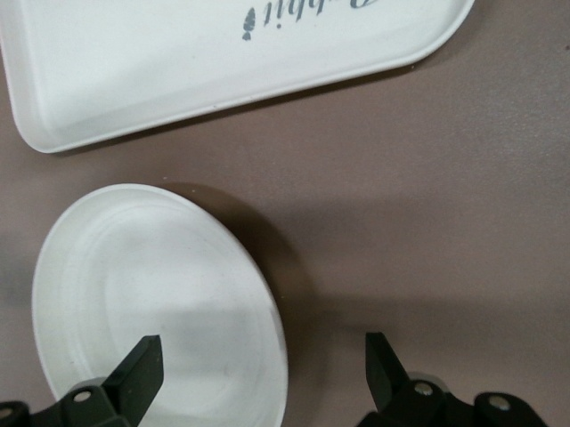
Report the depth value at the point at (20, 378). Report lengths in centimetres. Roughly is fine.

31 centimetres.

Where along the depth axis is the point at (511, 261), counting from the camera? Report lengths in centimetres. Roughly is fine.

16 centimetres.

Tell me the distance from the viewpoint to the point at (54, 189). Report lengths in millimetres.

265 millimetres.

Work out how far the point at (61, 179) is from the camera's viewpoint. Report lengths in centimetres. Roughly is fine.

26 centimetres.

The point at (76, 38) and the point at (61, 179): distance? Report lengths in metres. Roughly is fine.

0.10 metres.

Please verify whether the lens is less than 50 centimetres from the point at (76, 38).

Yes.

